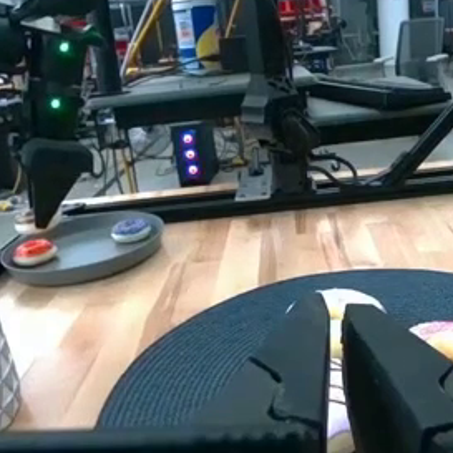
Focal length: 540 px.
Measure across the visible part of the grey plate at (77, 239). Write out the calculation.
Actual span: about 18.5 cm
Opposite edges: (3, 264), (161, 233)
Apparent span = sqrt((161 - 3)^2 + (264 - 233)^2) = 161 px
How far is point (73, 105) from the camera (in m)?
0.540
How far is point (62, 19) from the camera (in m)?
0.549
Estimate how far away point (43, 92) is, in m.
0.522
